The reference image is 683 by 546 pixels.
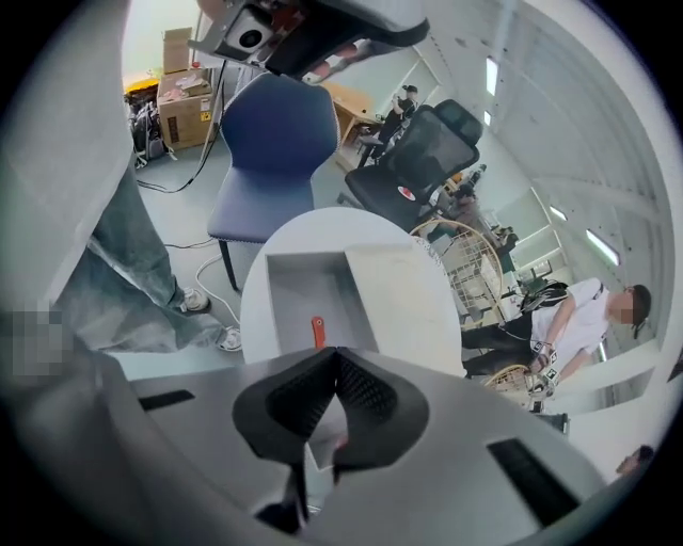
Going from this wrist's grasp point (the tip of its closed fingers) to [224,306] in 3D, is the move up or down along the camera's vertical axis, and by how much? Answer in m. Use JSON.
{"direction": "down", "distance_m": 0.146}

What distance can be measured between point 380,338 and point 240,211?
0.571 m

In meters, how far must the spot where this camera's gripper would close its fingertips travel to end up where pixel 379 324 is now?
0.097

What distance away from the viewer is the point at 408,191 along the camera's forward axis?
1089 mm

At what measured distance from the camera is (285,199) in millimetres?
587

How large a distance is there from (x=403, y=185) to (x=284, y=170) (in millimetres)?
911

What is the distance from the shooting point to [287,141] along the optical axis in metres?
0.494

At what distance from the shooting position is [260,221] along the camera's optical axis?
0.508 m

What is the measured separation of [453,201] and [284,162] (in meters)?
2.231

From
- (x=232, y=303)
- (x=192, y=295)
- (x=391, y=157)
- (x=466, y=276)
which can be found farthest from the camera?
(x=466, y=276)

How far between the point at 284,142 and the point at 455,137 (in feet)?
3.438

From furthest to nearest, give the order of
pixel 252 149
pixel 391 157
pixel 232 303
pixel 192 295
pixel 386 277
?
1. pixel 391 157
2. pixel 232 303
3. pixel 192 295
4. pixel 252 149
5. pixel 386 277

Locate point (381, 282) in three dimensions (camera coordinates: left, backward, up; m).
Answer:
(-0.057, -0.213, -0.018)

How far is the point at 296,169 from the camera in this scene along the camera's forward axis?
0.619 meters

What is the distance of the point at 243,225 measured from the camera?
1.552 ft

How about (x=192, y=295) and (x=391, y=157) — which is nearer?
(x=192, y=295)

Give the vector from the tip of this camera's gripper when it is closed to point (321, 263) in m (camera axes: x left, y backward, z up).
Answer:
(0.018, -0.112, 0.059)

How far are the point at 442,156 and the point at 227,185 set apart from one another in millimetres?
1243

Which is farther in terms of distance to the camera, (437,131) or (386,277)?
(437,131)

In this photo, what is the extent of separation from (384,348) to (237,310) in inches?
32.50

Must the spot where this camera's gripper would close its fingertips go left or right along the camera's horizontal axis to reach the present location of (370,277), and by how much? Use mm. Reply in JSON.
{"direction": "right", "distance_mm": 48}

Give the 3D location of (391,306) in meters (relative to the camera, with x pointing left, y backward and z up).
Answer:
(-0.068, -0.204, -0.051)

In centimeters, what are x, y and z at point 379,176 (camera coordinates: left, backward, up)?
(-27.3, -100.3, 63.5)

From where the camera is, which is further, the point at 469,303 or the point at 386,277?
the point at 469,303

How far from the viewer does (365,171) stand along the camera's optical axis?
0.951 meters

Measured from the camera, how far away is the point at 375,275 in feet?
0.697

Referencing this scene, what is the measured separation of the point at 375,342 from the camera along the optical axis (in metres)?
0.177
